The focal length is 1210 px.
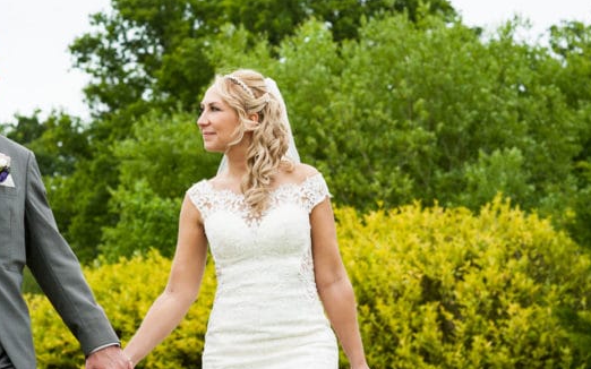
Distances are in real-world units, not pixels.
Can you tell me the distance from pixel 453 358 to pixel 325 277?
13.6 ft

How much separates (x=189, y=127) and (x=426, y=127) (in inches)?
202

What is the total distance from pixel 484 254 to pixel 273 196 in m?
4.63

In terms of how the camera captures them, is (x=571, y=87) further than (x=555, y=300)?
Yes

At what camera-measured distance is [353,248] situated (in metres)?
10.0

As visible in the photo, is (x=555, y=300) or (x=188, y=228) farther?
(x=555, y=300)

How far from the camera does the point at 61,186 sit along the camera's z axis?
32.2 meters

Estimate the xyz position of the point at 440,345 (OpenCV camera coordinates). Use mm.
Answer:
(1134, 1260, 9494)

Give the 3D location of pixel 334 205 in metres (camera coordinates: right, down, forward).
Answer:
(0.62, 0.34, 19.48)

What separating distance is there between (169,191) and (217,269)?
18840 millimetres

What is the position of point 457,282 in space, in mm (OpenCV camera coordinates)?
(1306, 789, 9808)

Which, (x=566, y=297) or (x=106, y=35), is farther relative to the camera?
(x=106, y=35)

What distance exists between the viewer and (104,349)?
495 centimetres

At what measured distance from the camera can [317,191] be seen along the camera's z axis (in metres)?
5.63

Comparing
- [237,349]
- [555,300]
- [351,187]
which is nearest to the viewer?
[237,349]

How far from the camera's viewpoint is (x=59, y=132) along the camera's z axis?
3335 centimetres

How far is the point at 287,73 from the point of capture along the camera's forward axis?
22454 mm

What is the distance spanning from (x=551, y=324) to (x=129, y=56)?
25.1 metres

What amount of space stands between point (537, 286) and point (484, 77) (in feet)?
40.6

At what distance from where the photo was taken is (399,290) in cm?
974

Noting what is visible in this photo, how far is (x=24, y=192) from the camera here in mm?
4852

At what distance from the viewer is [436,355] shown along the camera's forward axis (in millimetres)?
9537

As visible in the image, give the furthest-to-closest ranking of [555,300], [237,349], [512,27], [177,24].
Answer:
[177,24], [512,27], [555,300], [237,349]
